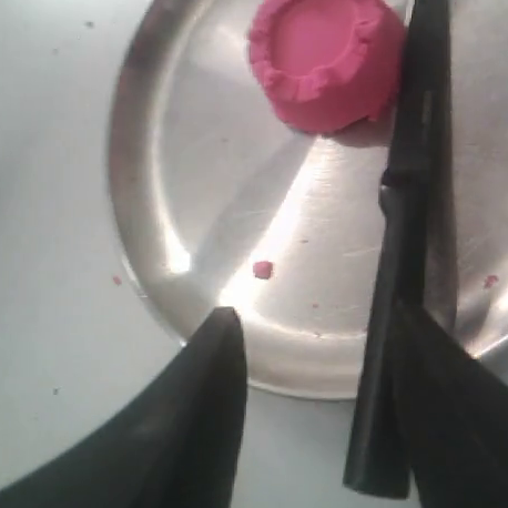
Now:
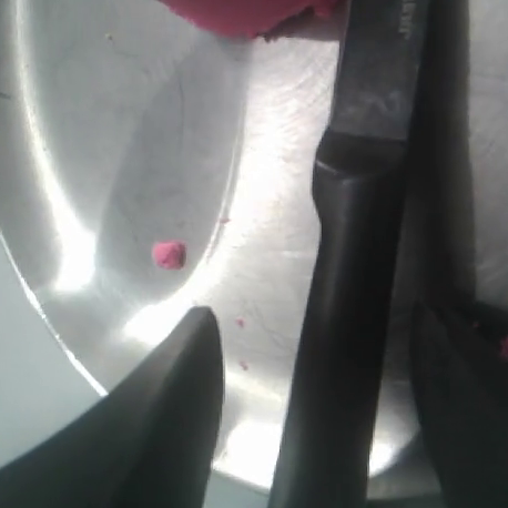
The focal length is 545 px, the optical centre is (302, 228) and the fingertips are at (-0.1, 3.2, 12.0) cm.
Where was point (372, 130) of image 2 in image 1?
[411, 166]
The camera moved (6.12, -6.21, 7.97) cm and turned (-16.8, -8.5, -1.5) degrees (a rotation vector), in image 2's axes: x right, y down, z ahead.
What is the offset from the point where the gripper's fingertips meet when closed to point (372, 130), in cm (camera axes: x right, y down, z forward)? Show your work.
Match in image 1: (411, 166)
Lens distortion: small
Without the rotation = (411, 166) rotated by (16.8, 8.5, 1.5) degrees = (516, -9)
Parallax in x = 516 − 372 = 144 px
Pixels from centre = 516 − 302 = 214 px
Depth = (focal length × move right − pixels from centre × move ahead) / parallax = (545 × 6.12 − 214 × 7.97) / 144 = (3335.4 − 1705.58) / 144 = 1629.82 / 144 = 11.3 cm
Right of the camera = (x − centre x) × depth / focal length = (372 − 302) × 11.3 / 545 = 1.5 cm
Down from the camera = (y − centre y) × depth / focal length = (130 − 228) × 11.3 / 545 = -2.0 cm
Offset = (right, down, depth) − fingertips = (1.5, -2.0, 11.3) − (-0.1, 3.2, 12.0) = (1.6, -5.2, -0.7) cm
Between the fingers? no
